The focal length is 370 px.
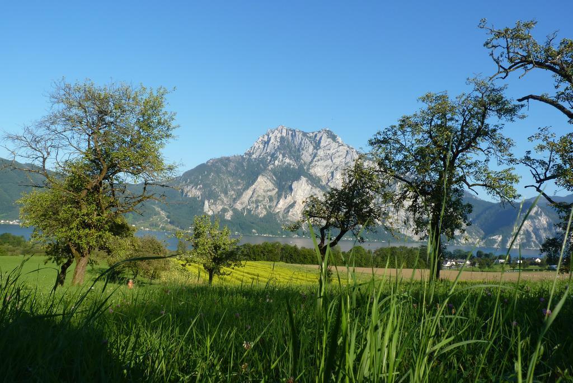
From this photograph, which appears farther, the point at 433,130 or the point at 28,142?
the point at 433,130

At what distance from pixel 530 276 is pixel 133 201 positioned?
22.1m

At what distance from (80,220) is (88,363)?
23811 mm

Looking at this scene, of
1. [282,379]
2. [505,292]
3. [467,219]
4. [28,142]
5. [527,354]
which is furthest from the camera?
[467,219]

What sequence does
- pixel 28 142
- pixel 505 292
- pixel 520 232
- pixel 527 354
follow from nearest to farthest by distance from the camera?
pixel 520 232, pixel 527 354, pixel 505 292, pixel 28 142

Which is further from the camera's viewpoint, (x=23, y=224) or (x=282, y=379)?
(x=23, y=224)

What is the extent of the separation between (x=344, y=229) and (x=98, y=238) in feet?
58.9

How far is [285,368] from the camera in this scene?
6.80 feet

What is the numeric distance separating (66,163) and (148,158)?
491 centimetres

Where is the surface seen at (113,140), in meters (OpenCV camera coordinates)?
(-11.04, -3.26, 23.73)

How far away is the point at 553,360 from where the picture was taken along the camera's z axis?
2420mm

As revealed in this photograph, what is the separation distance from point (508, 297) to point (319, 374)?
159 inches

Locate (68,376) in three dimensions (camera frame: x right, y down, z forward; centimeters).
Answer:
(-105, 89, 180)

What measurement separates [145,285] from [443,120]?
2637 centimetres

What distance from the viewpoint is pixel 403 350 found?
1411 mm

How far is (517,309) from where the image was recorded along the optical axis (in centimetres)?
378

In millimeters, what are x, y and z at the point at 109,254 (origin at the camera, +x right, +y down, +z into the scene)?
(-12430, 4418, 26141)

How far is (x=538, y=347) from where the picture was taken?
0.90 meters

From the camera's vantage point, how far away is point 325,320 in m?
1.37

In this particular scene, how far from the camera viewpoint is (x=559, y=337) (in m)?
3.00

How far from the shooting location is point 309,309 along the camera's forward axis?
3771mm

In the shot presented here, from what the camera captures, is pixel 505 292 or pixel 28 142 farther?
pixel 28 142

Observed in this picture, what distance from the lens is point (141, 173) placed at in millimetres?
23828
